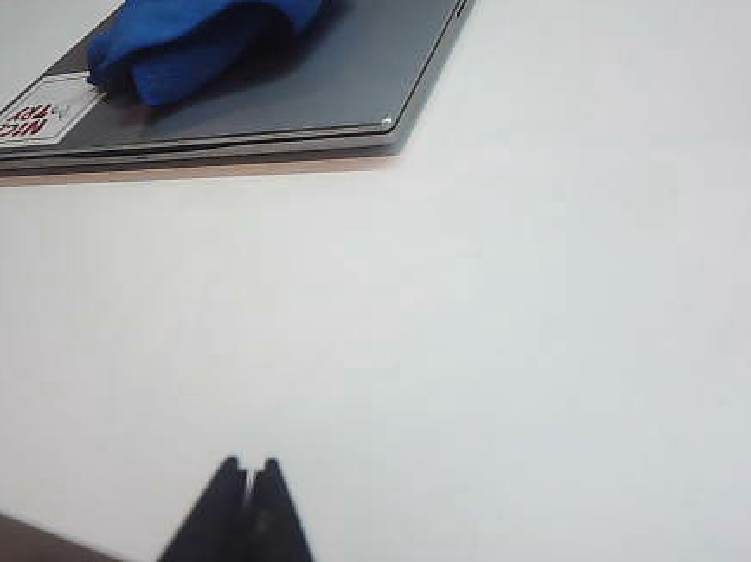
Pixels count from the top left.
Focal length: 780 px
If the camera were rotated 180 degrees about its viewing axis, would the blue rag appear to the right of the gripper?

yes

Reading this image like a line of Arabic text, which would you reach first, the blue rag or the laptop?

the laptop

